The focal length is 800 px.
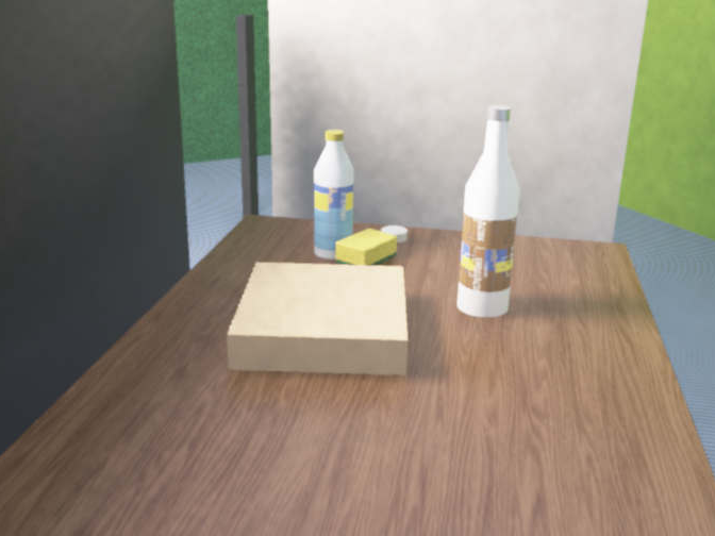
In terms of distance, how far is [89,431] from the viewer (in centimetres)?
88.0

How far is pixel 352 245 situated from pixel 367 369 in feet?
1.225

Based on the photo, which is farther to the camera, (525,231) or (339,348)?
(525,231)

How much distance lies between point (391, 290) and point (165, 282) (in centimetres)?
60.4

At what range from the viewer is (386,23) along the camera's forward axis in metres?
1.638

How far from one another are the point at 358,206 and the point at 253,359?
0.838 meters

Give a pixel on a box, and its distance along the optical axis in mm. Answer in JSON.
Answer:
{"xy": [321, 320], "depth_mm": 1035}

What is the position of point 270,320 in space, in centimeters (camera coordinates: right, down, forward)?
(-11.2, 6.8, 103.2)

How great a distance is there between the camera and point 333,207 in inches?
53.07

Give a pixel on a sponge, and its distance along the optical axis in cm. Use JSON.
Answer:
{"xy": [366, 248], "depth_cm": 132.7}

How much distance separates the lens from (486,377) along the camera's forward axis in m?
1.009

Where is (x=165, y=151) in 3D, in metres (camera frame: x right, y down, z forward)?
(-0.362, -0.220, 1.508)

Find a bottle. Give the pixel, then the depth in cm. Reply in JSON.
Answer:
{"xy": [489, 224], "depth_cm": 112.2}

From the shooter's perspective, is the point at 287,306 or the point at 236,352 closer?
the point at 236,352

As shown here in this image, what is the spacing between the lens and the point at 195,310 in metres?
1.178

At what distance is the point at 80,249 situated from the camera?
4.020ft

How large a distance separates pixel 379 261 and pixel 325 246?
0.098 metres

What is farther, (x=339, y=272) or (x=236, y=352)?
(x=339, y=272)

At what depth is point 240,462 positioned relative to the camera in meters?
0.833

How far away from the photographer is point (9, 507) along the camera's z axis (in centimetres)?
75.9
